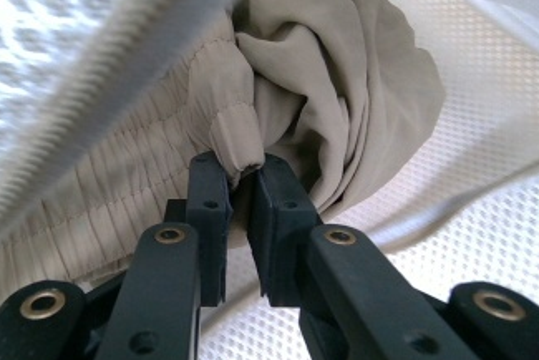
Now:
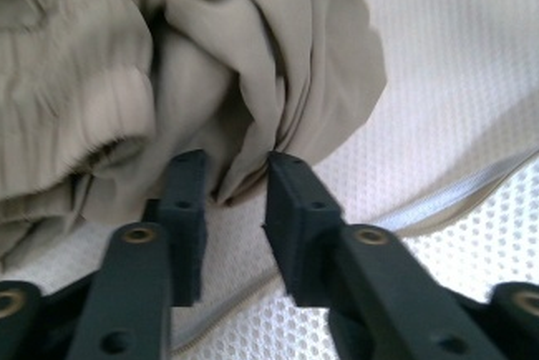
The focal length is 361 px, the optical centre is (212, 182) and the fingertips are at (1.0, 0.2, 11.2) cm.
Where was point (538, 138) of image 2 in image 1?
[485, 179]
